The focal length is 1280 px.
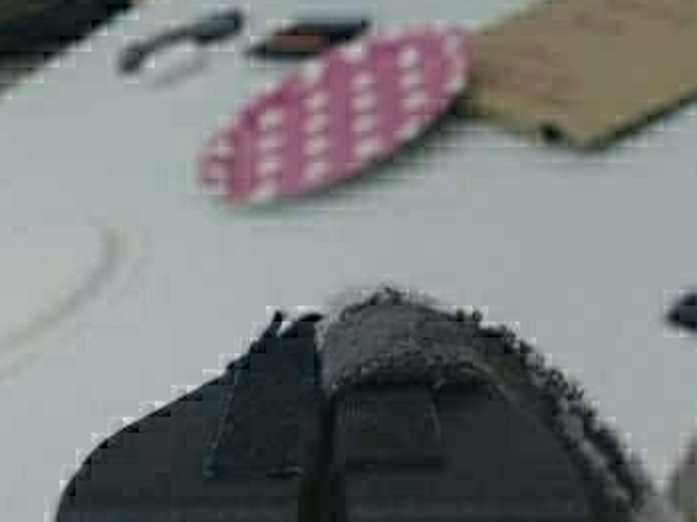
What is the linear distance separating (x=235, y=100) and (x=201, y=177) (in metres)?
0.165

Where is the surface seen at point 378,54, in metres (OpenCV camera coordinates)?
(0.021, -0.151, 0.928)

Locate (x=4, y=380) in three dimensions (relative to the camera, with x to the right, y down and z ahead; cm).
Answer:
(-19.8, 6.9, 73.6)

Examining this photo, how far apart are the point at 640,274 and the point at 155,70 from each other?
0.628 m

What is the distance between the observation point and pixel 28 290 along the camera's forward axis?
82.1 cm

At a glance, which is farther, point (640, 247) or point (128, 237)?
point (128, 237)

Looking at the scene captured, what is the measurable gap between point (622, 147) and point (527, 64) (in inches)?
5.64

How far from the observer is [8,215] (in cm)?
96.0

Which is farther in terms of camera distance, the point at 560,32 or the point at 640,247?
the point at 560,32

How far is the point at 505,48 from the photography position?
876mm

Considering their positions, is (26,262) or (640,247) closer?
(640,247)

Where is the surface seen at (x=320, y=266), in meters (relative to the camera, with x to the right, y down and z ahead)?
(-0.016, 0.003, 0.719)

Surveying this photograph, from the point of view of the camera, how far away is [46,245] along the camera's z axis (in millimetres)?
873

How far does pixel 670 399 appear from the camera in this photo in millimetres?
516

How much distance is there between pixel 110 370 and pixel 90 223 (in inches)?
7.81

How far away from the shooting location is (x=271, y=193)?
0.803 metres

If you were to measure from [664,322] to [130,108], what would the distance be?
635 millimetres

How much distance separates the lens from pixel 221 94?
103.5 centimetres

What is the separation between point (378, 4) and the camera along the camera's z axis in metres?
1.104

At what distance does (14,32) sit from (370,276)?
1.523 metres

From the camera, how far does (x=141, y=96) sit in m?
1.106
